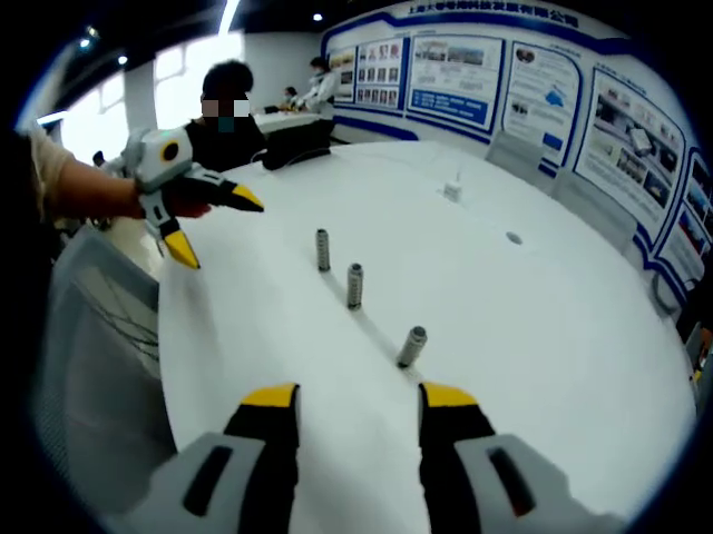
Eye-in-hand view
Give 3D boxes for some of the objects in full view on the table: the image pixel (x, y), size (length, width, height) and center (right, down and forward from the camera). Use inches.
- metal threaded cylinder: [417, 338]; [0.6, 0.5, 2.2]; [1.8, 2.9, 7.5] in
- metal threaded cylinder: [354, 272]; [0.6, 0.5, 2.2]; [-0.1, 0.9, 9.4] in

